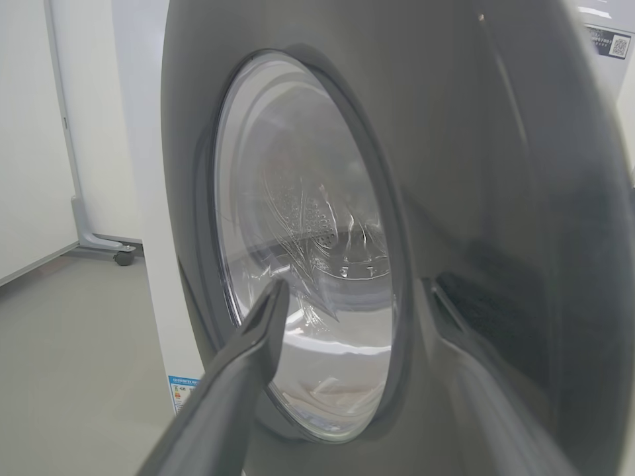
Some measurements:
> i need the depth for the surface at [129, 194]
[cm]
109.4
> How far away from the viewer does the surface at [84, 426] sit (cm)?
55.5
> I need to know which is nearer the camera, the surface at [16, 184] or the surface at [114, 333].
surface at [114, 333]
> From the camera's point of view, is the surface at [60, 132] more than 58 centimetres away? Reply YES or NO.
YES
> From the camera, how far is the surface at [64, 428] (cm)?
54.6
